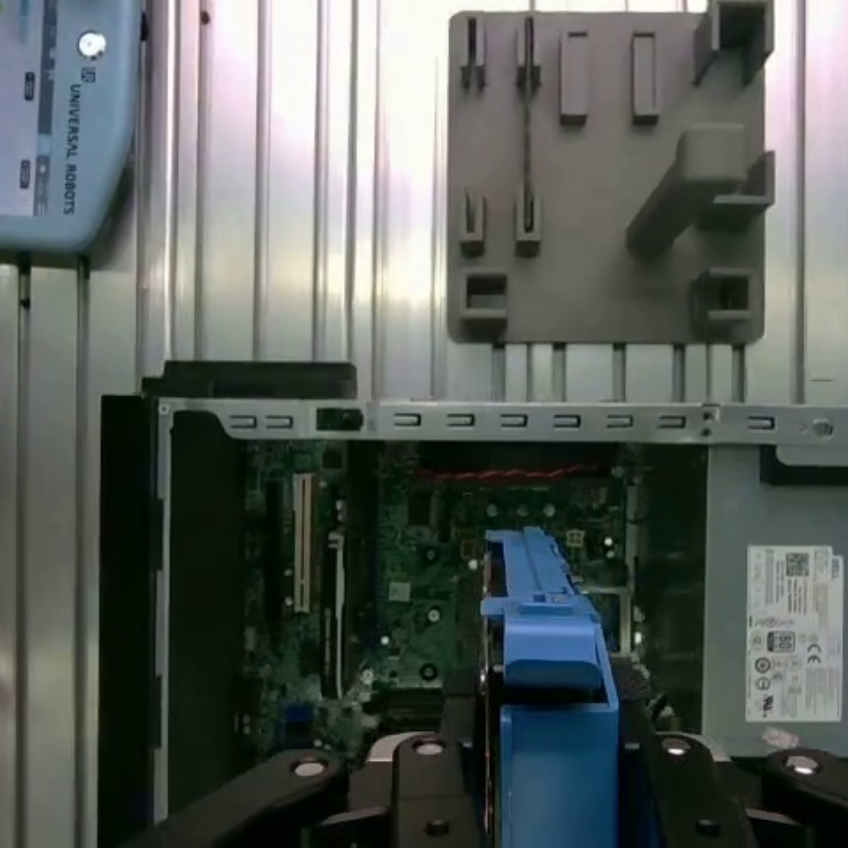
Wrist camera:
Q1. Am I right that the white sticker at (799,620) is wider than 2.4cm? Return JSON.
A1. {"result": true}

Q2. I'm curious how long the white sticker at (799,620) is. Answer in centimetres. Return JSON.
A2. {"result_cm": 7.7}

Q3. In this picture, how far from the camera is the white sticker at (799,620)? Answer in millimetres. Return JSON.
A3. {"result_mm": 307}

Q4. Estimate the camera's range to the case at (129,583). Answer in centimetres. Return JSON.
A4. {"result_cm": 29.2}

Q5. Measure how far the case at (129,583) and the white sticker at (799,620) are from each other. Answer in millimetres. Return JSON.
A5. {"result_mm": 288}

